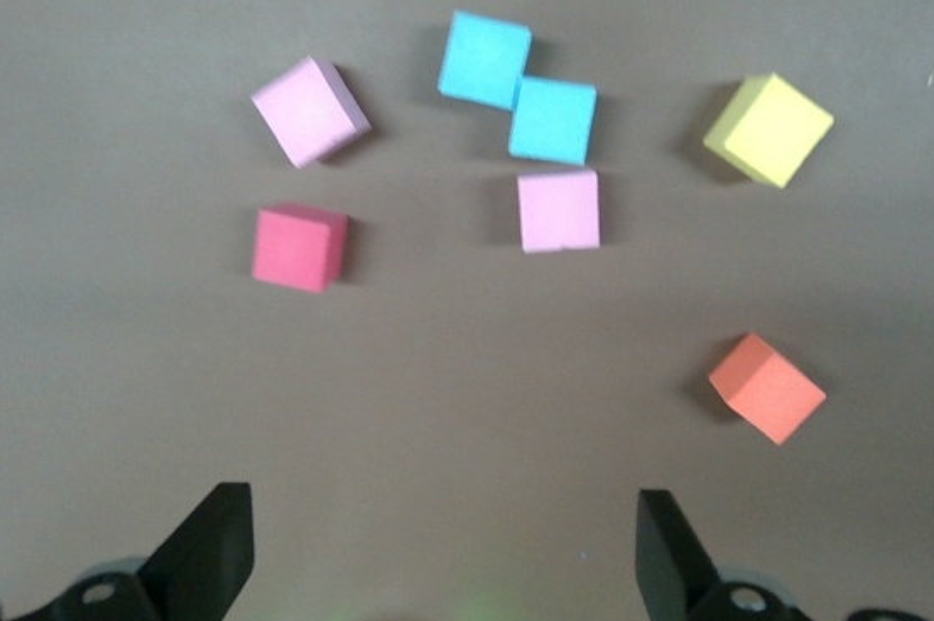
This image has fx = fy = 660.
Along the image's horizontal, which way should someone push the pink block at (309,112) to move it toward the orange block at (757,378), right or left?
right
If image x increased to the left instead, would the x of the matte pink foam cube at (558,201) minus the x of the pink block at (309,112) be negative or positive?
negative
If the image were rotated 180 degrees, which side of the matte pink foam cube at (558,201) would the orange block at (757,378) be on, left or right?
left
